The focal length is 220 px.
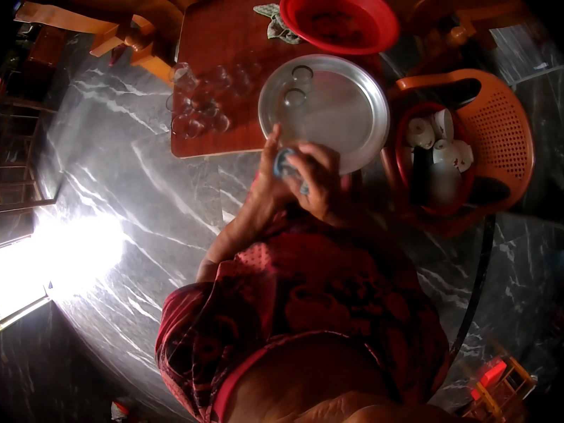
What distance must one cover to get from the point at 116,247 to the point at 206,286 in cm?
125.6

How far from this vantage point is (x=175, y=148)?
0.51 meters

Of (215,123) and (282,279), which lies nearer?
(282,279)

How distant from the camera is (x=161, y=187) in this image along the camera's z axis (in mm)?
1013

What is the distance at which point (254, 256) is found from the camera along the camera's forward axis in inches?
12.68

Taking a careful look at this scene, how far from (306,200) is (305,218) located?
0.311 feet

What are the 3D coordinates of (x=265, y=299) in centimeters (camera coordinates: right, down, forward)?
(-1.9, 10.2, 23.7)

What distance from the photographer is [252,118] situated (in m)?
0.50

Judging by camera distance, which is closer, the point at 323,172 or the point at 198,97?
the point at 323,172

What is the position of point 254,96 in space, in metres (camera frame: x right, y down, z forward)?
(-0.066, -0.292, 0.491)

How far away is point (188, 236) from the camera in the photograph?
1036 mm

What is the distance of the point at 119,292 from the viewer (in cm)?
113.0

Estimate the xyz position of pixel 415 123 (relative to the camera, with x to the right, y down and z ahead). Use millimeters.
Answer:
(392, -255, 510)

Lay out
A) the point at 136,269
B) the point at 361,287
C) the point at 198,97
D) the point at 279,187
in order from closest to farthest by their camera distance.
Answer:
1. the point at 361,287
2. the point at 279,187
3. the point at 198,97
4. the point at 136,269

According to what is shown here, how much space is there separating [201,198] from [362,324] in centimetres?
95.6

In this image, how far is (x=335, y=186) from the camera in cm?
31.7

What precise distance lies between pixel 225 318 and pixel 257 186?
210mm

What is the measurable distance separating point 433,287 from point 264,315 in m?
1.32

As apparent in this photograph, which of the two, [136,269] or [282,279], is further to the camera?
[136,269]

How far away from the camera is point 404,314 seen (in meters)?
0.23

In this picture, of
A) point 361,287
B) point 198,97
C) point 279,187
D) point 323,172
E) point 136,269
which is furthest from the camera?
point 136,269

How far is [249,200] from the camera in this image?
0.36 metres

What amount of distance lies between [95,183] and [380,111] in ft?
5.42
